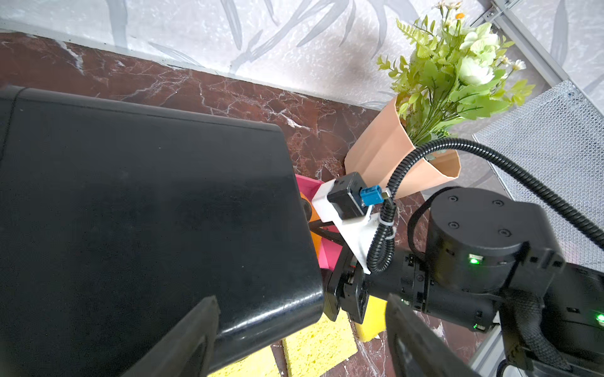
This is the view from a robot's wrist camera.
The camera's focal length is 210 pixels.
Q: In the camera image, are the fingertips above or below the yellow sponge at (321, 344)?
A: Above
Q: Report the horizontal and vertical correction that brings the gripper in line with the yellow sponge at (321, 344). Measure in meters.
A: Right 0.033 m; down 0.258 m
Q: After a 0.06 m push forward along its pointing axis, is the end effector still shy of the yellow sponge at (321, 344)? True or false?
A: True
